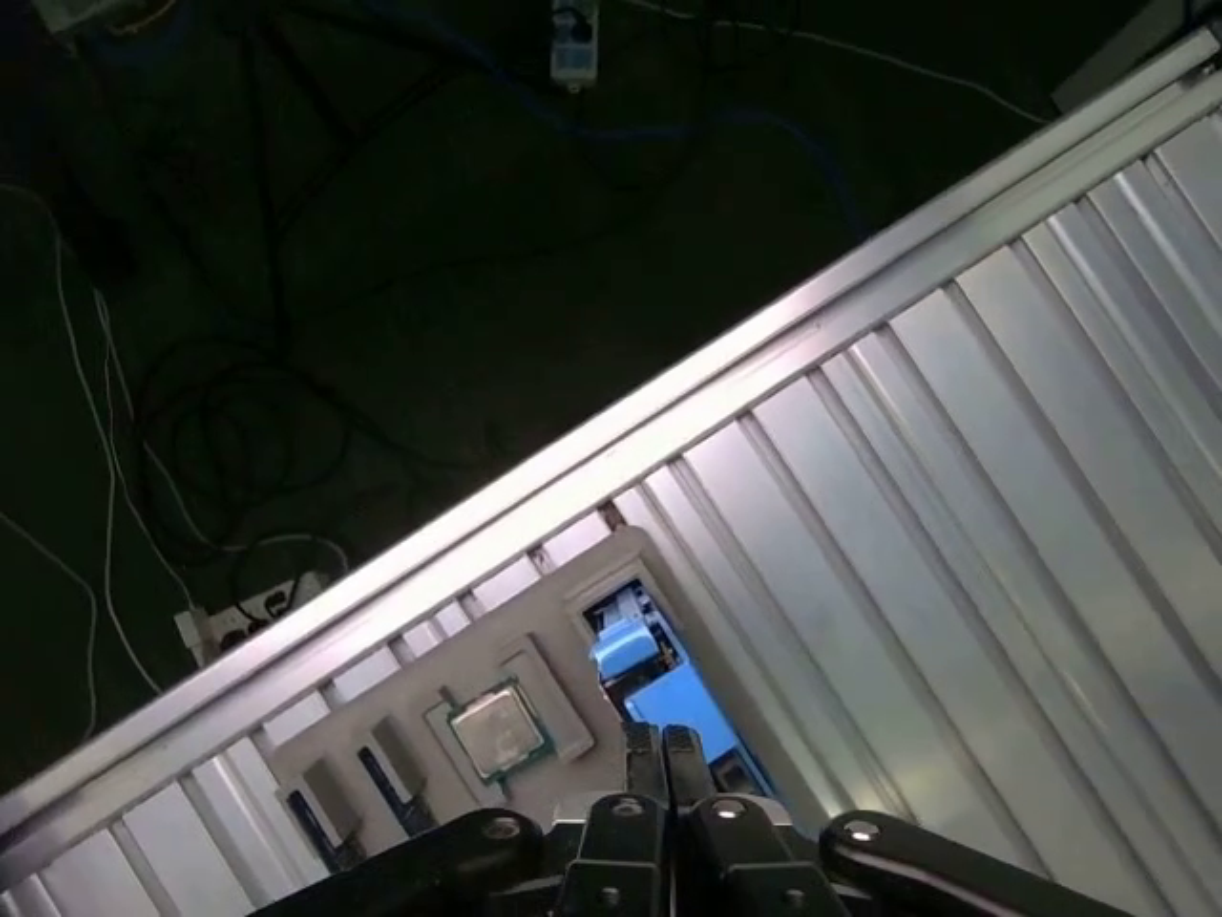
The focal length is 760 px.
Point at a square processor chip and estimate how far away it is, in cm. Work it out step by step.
Position in the image: (501, 730)
Opposite edges: (464, 752), (534, 710)
Size in the image = √((534 − 464)² + (752 − 710)²) = 82 px
Physical size ≈ 3.7 cm
Distance = focal length × physical size / size in the image = 760 × 3.7 / 82 = 34.3 cm
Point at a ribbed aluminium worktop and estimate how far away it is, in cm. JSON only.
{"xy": [993, 497], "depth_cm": 36.5}
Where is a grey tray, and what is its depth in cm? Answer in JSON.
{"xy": [556, 652], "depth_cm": 35.1}
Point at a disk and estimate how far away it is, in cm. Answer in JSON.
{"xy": [631, 656], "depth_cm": 19.9}
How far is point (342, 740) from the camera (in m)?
0.350
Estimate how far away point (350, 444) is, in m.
1.197
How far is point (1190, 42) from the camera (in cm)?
36.8
